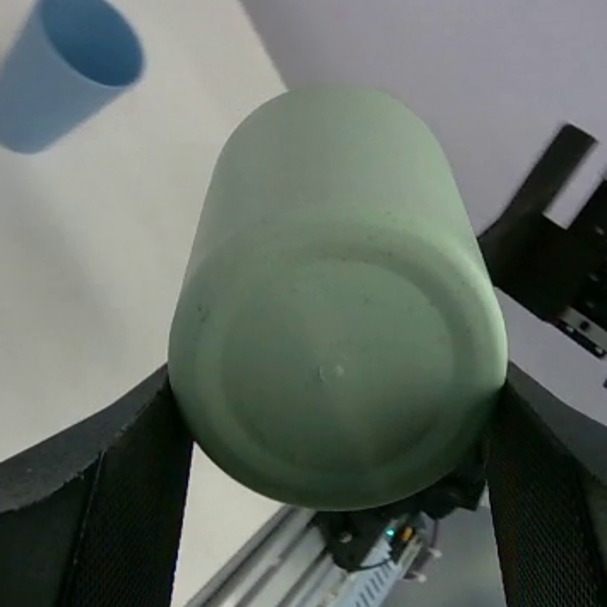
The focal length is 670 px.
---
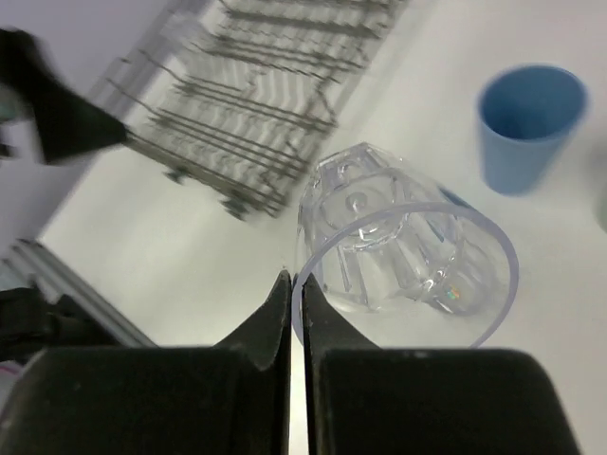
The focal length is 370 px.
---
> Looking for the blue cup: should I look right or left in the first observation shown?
Left
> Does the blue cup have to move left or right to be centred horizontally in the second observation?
Left
